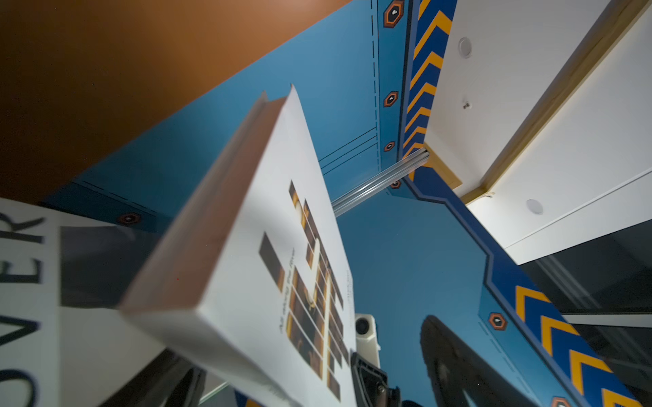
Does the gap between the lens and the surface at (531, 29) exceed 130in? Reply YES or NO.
NO

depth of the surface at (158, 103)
around 0.369m

